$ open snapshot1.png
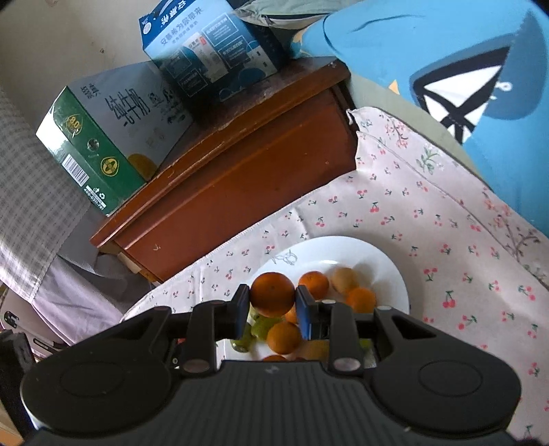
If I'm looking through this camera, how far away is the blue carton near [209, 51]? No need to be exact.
About 42 cm.
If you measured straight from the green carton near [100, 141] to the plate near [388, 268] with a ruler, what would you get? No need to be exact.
Around 39 cm.
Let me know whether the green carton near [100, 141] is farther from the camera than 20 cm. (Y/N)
Y
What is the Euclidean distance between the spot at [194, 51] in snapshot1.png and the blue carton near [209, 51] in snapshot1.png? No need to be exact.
Straight line: 4 cm.
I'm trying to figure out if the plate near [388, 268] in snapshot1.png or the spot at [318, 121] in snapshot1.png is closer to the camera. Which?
It's the plate near [388, 268] in snapshot1.png.
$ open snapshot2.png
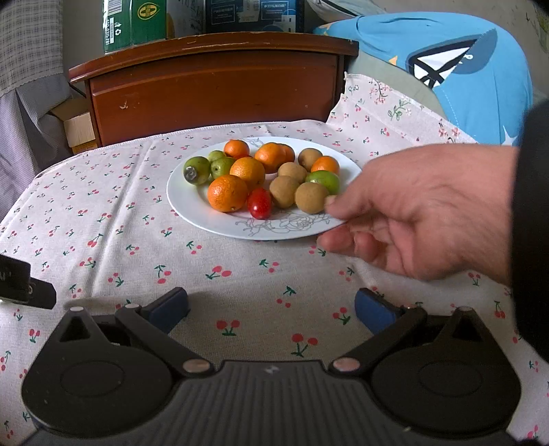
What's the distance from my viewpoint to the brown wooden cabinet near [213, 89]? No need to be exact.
Around 36 cm.
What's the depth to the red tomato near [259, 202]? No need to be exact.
20 cm.
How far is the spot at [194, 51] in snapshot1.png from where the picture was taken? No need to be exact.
Depth: 42 cm.
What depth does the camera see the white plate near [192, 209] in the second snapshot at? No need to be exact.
Estimated at 21 cm.
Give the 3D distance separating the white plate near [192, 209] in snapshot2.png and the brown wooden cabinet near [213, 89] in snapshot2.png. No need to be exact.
My estimate is 26 cm.
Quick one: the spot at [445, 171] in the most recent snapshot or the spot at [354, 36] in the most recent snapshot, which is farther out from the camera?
The spot at [354, 36] in the most recent snapshot is deeper.
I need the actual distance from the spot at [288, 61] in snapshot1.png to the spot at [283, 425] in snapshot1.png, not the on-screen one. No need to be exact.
Around 56 cm.
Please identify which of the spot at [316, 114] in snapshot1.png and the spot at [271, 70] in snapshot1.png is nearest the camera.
The spot at [316, 114] in snapshot1.png is in front.
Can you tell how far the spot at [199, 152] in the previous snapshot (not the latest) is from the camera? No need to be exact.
Around 31 cm.
